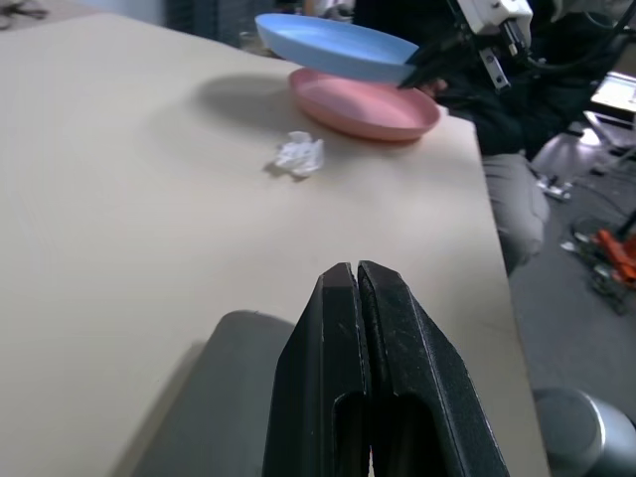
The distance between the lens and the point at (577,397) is 34 cm.
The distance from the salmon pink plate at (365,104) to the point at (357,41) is 8 cm.
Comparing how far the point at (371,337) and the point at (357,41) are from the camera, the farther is the point at (357,41).
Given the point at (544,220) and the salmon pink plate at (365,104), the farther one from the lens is the point at (544,220).
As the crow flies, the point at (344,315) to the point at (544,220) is 98 cm.
